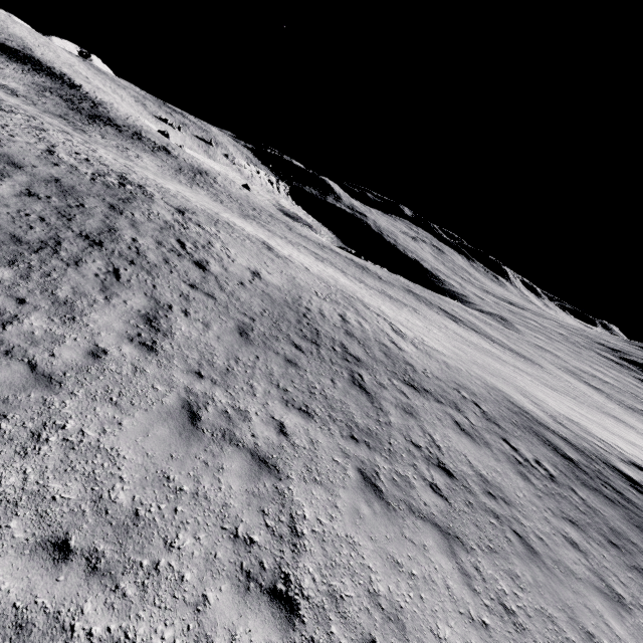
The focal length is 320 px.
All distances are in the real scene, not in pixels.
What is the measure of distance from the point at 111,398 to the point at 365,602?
17.6 feet

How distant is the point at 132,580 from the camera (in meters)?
3.75

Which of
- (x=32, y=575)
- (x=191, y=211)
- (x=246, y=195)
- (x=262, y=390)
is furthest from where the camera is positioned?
(x=246, y=195)

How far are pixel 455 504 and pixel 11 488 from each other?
8200 mm

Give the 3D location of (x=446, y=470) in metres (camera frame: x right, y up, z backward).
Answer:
(3.37, -4.02, -8.66)

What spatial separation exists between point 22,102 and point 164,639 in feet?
207

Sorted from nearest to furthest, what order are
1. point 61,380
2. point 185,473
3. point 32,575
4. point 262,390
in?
point 32,575, point 185,473, point 61,380, point 262,390

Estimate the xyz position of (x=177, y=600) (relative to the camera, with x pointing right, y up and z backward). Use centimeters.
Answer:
(-169, -327, -377)

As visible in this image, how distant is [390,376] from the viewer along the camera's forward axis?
12430 mm

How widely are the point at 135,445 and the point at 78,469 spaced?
2.67 ft

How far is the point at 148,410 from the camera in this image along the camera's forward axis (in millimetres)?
6008

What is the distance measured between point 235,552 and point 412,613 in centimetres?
287

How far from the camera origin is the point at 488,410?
13953 millimetres

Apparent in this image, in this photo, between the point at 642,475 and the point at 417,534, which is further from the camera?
the point at 642,475

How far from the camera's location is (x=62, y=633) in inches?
124

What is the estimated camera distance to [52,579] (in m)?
3.45

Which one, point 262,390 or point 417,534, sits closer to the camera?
point 417,534

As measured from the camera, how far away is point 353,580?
16.1ft

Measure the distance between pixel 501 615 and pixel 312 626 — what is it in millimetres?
3687

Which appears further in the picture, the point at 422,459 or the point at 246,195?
the point at 246,195

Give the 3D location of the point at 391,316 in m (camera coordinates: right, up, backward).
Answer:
(5.01, 0.32, -23.06)

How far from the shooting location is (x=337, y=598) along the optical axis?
4582 mm

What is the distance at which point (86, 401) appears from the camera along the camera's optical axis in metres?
5.58
